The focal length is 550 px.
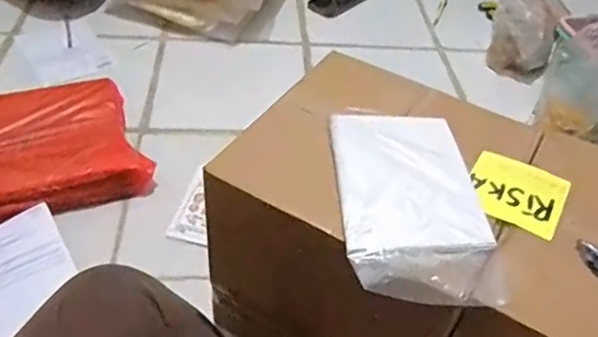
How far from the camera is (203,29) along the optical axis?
3.887 feet

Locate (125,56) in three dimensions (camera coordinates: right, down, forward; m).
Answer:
(-0.358, -0.232, 1.148)

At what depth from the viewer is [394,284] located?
36.4cm

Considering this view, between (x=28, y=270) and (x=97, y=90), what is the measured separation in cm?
35.8

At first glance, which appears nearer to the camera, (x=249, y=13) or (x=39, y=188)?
(x=39, y=188)

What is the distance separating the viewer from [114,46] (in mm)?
1167

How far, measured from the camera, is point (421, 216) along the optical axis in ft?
1.373

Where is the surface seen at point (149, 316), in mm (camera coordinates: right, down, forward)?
(-130, 128, 482)

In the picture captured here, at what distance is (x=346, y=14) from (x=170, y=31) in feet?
1.380

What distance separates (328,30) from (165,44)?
370 millimetres

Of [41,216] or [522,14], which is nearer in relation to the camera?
[41,216]

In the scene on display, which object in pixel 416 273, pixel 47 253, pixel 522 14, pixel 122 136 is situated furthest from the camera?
pixel 522 14

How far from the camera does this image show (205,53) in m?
1.139

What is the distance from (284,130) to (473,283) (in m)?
0.203

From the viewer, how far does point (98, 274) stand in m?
0.516

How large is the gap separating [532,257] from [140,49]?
95.6cm

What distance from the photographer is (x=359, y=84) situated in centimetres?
53.0

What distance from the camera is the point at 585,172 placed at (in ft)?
1.541

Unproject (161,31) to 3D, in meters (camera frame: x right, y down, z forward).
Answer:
(-0.294, -0.294, 1.189)

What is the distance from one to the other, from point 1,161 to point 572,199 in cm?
79.3

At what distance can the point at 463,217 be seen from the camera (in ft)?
1.384

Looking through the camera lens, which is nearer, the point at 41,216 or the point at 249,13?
the point at 41,216

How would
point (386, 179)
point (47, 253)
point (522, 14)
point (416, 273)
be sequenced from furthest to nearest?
point (522, 14) > point (47, 253) > point (386, 179) > point (416, 273)
